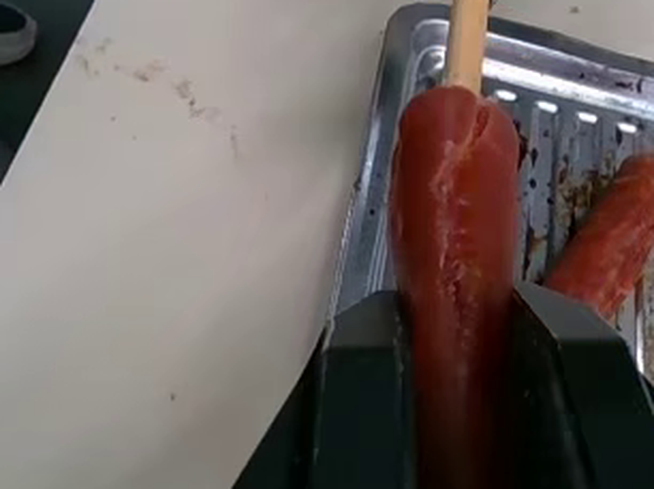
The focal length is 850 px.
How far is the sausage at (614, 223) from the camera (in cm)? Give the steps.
True size ≈ 1.7 cm
Edge pixels: (592, 210), (652, 247)
Size in the image = √((652 - 592)² + (247 - 210)²) = 70 px
Distance = focal length × true size / size in the image = 850 × 1.7 / 70 = 20.6 cm
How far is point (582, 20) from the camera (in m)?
0.26
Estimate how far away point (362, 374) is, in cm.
7.3
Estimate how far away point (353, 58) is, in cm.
23.3
